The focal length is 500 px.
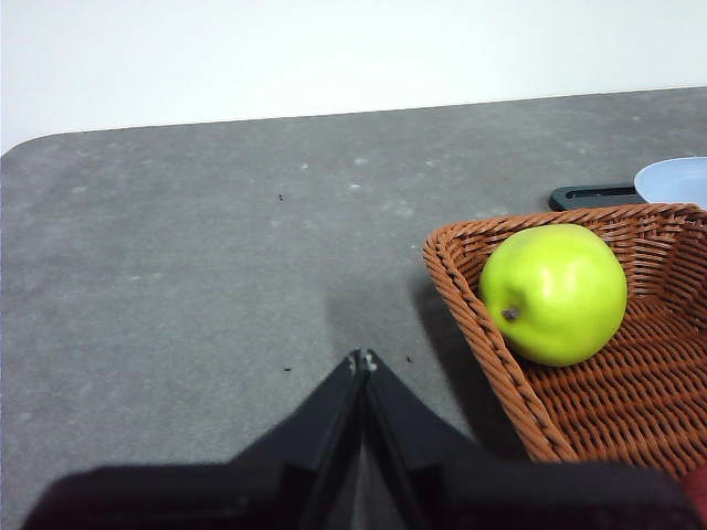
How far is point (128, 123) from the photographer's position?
68.7 centimetres

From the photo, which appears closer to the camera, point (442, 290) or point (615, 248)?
point (442, 290)

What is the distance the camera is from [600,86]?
0.774 metres

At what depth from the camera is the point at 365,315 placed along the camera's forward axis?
0.339 meters

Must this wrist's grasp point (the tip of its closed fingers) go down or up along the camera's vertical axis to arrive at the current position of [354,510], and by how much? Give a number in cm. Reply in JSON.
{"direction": "down", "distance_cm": 8.2}

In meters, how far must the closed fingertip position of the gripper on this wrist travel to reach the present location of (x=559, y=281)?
0.145

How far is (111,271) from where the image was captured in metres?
0.391

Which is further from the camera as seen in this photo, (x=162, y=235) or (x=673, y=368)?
(x=162, y=235)

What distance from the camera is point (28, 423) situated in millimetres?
269

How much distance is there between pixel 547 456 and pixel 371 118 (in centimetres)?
59.6

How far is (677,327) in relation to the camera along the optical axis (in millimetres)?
305

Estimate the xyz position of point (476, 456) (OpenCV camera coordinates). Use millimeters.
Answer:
(18, 30, 79)

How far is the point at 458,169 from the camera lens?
544 millimetres

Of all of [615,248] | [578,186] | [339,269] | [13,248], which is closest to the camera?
[615,248]

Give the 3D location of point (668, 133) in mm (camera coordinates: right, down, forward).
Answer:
(378, -164, 622)

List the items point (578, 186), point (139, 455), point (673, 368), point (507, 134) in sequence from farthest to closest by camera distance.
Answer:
point (507, 134) > point (578, 186) > point (673, 368) > point (139, 455)

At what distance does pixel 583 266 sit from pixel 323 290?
18.1cm

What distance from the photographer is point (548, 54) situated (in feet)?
2.406

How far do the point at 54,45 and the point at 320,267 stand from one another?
50.1cm

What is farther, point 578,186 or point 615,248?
point 578,186

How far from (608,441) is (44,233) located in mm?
460

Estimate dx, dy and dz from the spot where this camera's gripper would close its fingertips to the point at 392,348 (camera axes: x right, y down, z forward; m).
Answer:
(0.019, 0.025, 0.179)

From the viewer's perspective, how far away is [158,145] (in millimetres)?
632

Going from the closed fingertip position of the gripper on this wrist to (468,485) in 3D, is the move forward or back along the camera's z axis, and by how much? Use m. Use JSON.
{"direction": "back", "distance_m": 0.079}

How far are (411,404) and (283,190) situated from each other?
0.433m

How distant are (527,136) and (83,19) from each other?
563 mm

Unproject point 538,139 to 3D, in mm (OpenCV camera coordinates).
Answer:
(215, -154, 614)
